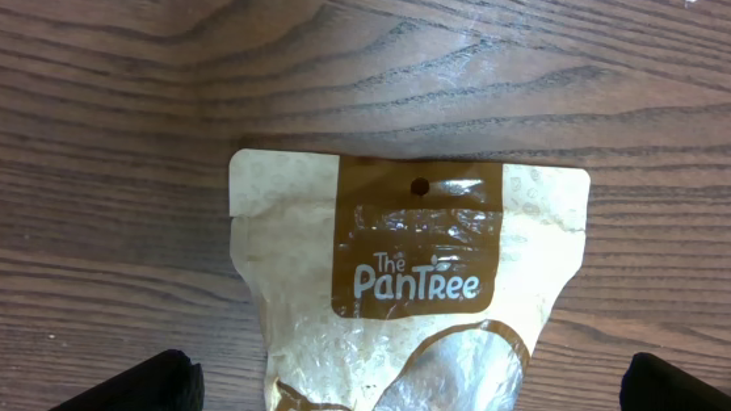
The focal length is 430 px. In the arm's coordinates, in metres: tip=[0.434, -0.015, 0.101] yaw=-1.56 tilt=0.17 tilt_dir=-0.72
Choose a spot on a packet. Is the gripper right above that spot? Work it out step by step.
Packet: pixel (406, 259)
Going straight down, the gripper lands at: (373, 245)
Gap right in the picture ≈ 0.013 m
Gap up in the picture ≈ -0.006 m
Picture right, in the arm's axes = (cos(yaw), sin(yaw)) = (cos(-1.56), sin(-1.56)) = (0.011, -1.000)
Picture up, in the arm's axes = (-sin(yaw), cos(yaw)) = (1.000, 0.011)
Move = gap right × picture right + gap up × picture up = 0.013 × (0.011, -1.000) + (-0.006) × (1.000, 0.011) = (-0.006, -0.013) m
Target = tip + move = (0.434, -0.015) + (-0.006, -0.013) = (0.428, -0.028) m
Distance to move = √((-0.006)² + (-0.013)²) = 0.014 m
Lined up (within 0.02 m)? 0.014 < 0.02, so yes
